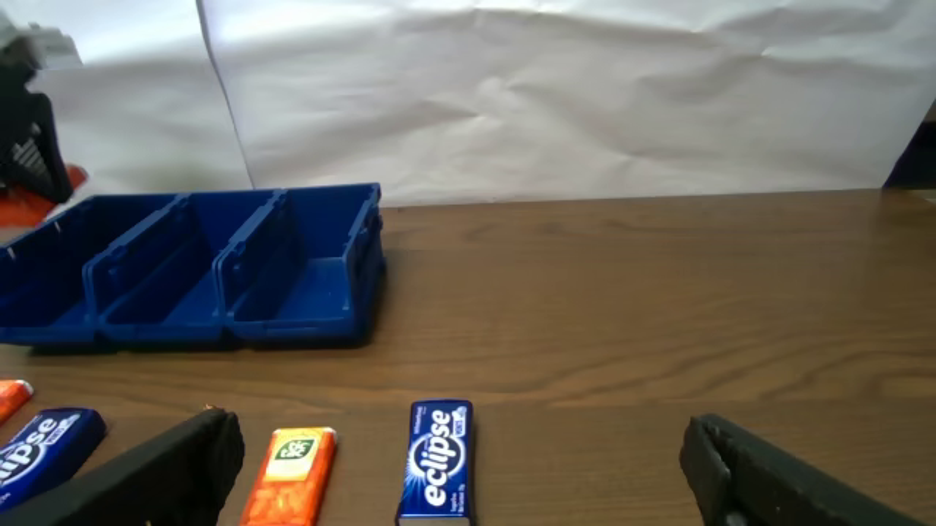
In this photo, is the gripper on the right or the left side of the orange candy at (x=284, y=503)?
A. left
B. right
B. right
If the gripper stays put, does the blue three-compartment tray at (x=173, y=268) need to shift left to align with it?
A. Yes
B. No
B. No
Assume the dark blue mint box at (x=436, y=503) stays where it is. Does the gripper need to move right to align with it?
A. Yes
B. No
B. No
